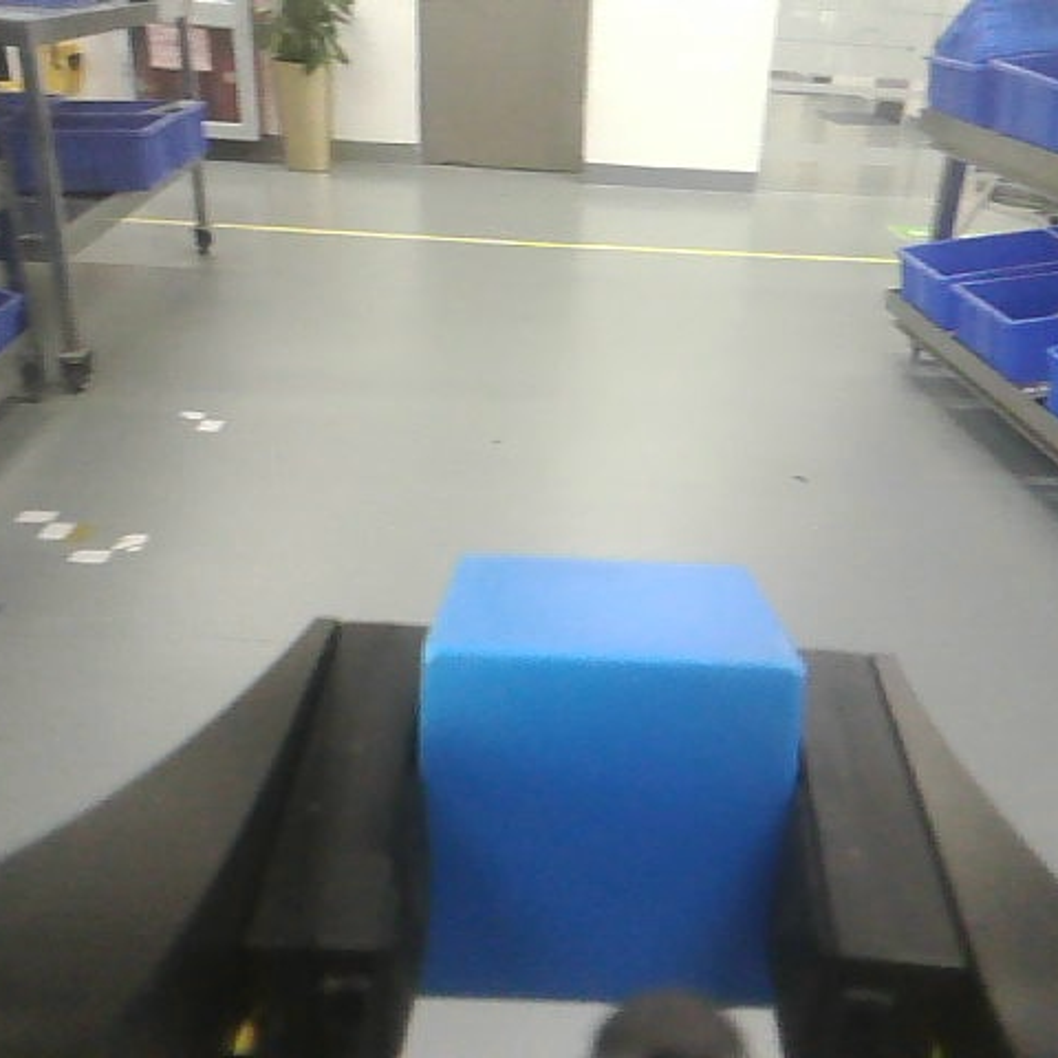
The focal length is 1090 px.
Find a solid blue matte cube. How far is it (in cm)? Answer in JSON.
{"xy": [613, 704], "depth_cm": 9.7}
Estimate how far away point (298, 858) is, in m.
0.086
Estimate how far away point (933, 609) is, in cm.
200.5
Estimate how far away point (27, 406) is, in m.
2.545
